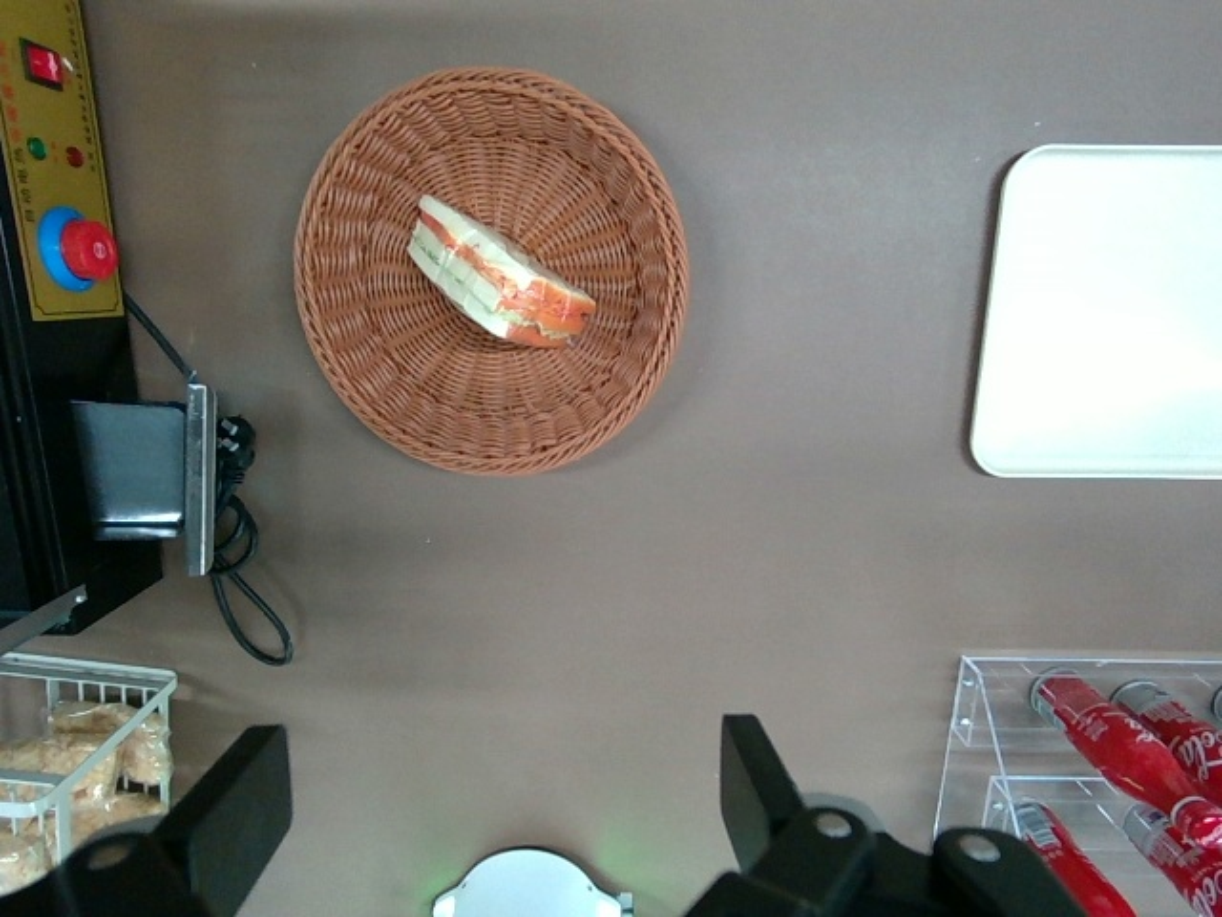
**Question:** For a narrow frame that holds only half the photo, right or left, which half should go in so the part of the round basket located at x=365, y=365 is included?
**Answer:** left

**Question:** Splitting the image down the middle and listing items per half, on which half's list, left or right, does the round basket located at x=365, y=365 not appear?
**Answer:** right

**Question:** If a lidar swept both from the same distance, which of the round basket located at x=365, y=365 or the sandwich would it hit with more beams?
**Answer:** the round basket

**Question:** Lit by the same flash from equal distance, which of the sandwich or the round basket located at x=365, y=365 would block less of the light?
**Answer:** the sandwich

